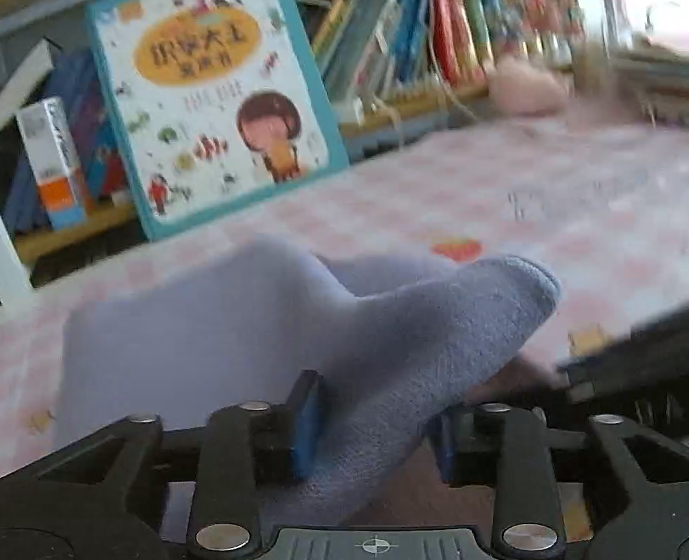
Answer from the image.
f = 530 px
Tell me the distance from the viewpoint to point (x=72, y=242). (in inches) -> Looks like 22.8 inches.
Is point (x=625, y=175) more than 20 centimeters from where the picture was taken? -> Yes.
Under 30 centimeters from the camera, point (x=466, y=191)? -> No.
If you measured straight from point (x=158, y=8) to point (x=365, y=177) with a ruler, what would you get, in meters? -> About 0.305 meters, straight-line.
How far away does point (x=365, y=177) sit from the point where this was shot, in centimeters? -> 55.0 centimeters.
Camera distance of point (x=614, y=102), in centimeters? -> Somewhere near 60.9 centimeters.
